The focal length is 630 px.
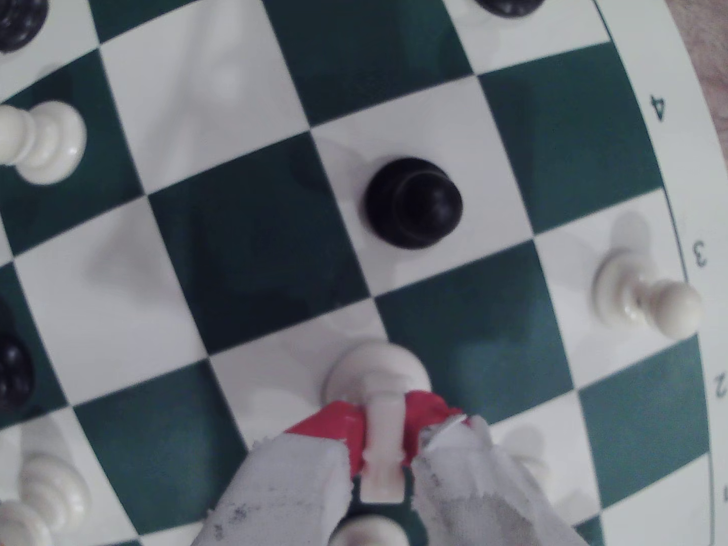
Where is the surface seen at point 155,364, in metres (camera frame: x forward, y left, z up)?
(0.128, 0.045, -0.020)

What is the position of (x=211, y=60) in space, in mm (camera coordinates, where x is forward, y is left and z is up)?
(122, 32, 45)

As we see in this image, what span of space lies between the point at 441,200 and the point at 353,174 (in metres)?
0.03

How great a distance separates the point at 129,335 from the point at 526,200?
0.09 m

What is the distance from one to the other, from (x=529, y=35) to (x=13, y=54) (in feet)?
0.40

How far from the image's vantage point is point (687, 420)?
13.8 centimetres

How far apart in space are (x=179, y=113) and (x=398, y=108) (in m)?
0.05

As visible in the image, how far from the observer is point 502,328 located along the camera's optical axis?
0.13 metres

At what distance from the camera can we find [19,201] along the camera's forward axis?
4.80 inches

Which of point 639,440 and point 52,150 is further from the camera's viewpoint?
point 639,440

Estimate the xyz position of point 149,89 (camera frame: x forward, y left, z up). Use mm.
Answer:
(121, 45, 40)

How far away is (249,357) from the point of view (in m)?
0.13

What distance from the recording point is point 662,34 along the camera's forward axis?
0.418 ft

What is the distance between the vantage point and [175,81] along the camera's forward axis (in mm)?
122

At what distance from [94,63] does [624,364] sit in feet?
0.46

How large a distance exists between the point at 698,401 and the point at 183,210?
0.442 ft

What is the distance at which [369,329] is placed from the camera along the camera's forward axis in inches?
5.13

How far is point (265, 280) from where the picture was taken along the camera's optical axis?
0.419ft

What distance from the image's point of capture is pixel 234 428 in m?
0.13
